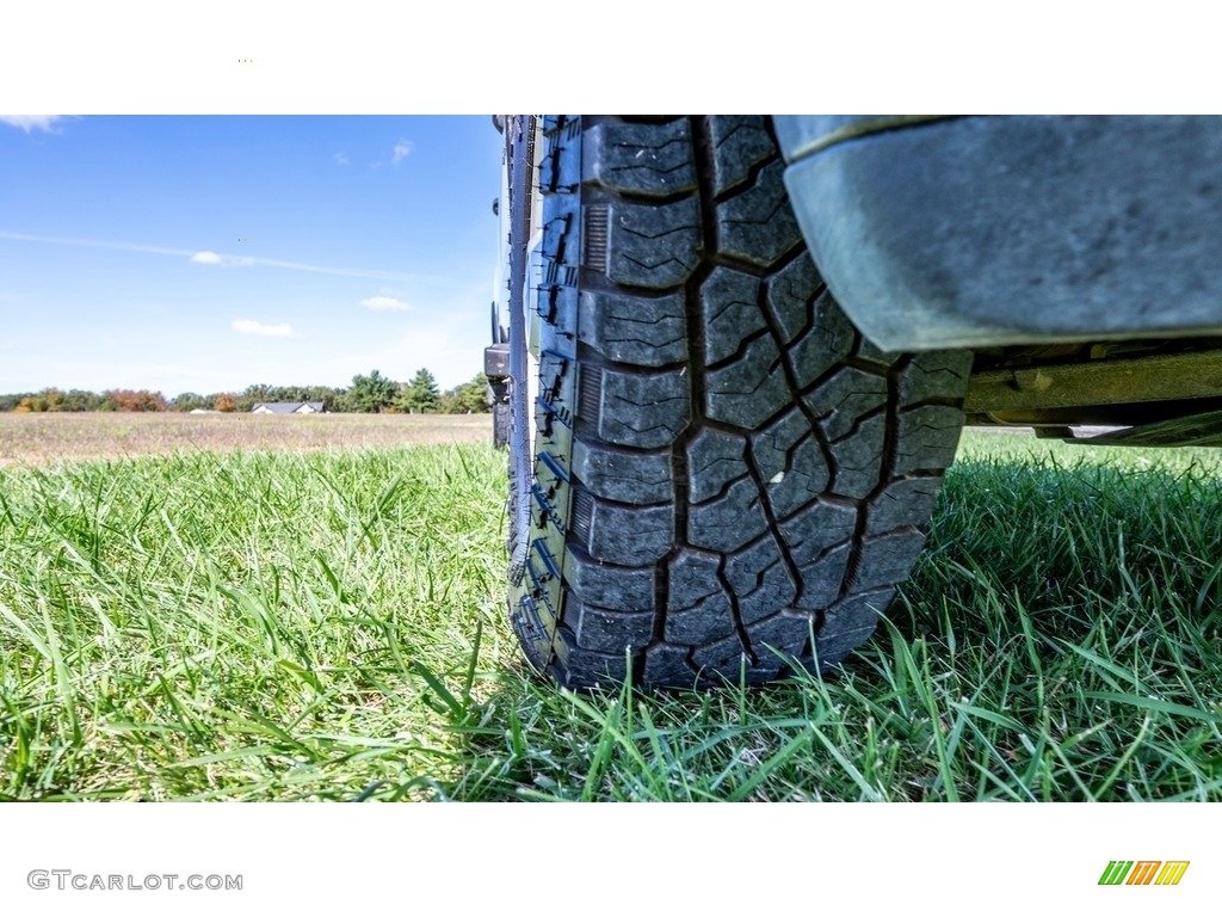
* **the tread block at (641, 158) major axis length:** 6 centimeters
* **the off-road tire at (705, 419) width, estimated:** 27 centimeters
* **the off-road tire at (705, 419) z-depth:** 49 centimeters
